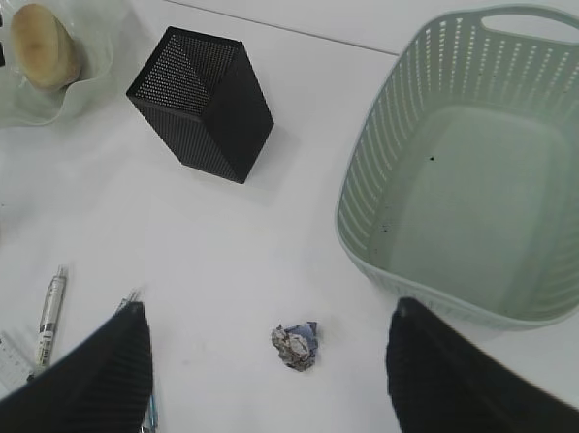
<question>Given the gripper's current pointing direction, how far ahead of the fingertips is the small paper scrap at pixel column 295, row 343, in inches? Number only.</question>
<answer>7.1</answer>
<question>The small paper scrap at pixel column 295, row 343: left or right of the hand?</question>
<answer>right</answer>
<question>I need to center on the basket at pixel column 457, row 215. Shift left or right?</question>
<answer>right</answer>
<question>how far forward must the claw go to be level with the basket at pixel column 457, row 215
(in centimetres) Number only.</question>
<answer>23.8</answer>
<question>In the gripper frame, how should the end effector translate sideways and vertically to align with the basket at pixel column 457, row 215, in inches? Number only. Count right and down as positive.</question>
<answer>(6.1, 3.3)</answer>
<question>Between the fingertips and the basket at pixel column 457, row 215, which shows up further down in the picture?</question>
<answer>the fingertips</answer>
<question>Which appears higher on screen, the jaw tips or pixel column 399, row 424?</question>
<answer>the jaw tips</answer>
